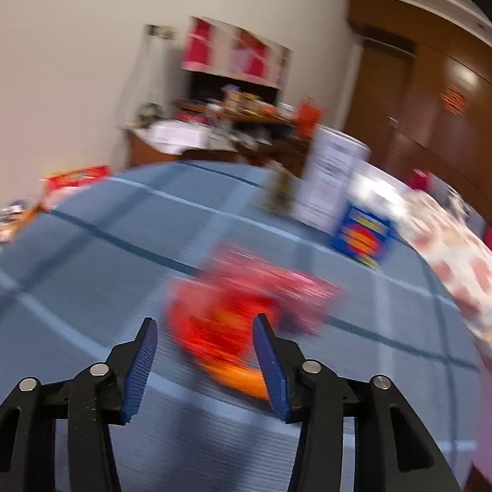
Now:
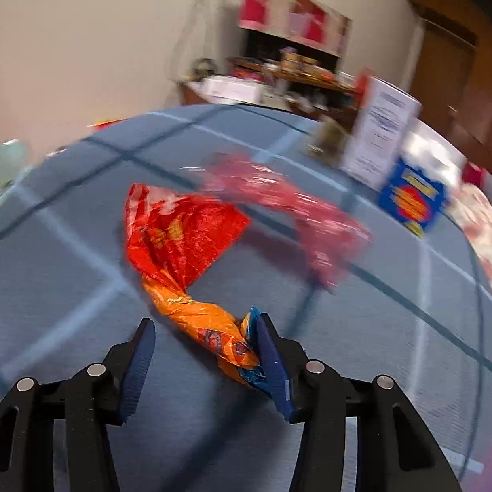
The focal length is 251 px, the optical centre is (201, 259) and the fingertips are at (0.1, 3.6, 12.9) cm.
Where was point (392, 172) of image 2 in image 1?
[341, 214]
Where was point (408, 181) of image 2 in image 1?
[356, 221]
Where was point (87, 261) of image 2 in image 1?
[79, 346]
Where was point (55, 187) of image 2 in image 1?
[29, 267]
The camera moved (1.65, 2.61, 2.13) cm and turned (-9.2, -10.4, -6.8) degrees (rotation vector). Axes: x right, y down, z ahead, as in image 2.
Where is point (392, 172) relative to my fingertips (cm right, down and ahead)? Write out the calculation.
Match in image 1: (341, 214)
Lens distortion: too large to triangulate
Depth ~ 20.0 cm
Right of the camera ~ 20.7 cm
Down from the camera ~ -9.4 cm
From the fingertips = (right, down, depth) - fingertips = (20.7, -9.4, 20.0) - (0.1, 3.6, 12.9) = (20.6, -13.0, 7.1) cm
Would the fingertips close on that exact spot? no
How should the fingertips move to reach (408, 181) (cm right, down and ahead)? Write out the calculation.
Match in image 1: (356, 221)
Lens distortion: too large to triangulate
Depth ~ 18.8 cm
Right of the camera ~ 21.9 cm
Down from the camera ~ -8.3 cm
From the fingertips = (right, down, depth) - fingertips = (21.9, -8.3, 18.8) - (0.1, 3.6, 12.9) = (21.8, -11.9, 5.9) cm
Would the fingertips close on that exact spot? no
